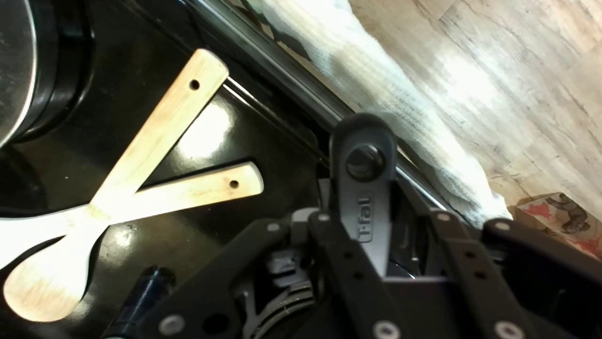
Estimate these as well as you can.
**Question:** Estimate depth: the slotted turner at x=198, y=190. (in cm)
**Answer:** approx. 26.4 cm

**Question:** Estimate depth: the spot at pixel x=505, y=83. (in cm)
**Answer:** approx. 120.7 cm

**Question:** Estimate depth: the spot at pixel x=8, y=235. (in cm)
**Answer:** approx. 27.7 cm

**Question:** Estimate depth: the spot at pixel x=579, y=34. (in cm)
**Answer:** approx. 114.1 cm

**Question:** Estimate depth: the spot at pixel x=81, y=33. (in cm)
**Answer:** approx. 23.4 cm

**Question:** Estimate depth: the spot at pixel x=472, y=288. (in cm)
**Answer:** approx. 8.4 cm

